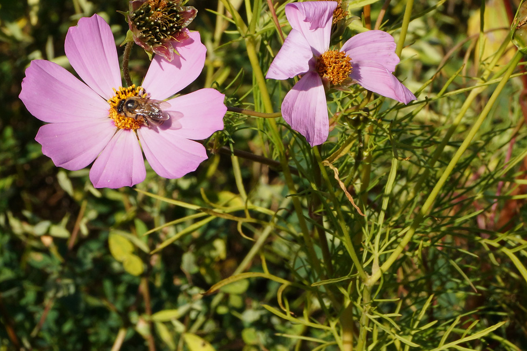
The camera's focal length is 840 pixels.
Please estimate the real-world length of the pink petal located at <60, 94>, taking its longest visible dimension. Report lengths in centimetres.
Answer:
2.8
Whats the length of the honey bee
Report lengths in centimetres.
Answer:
1.6
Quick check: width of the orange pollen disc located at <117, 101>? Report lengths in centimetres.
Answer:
1.3
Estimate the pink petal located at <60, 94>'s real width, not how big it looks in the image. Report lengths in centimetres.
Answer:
1.6
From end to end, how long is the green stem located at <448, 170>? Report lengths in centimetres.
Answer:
7.2
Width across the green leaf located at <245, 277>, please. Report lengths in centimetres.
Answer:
0.2
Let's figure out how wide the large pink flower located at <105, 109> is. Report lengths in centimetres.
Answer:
6.1
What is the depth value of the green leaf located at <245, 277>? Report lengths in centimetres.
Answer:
24.6
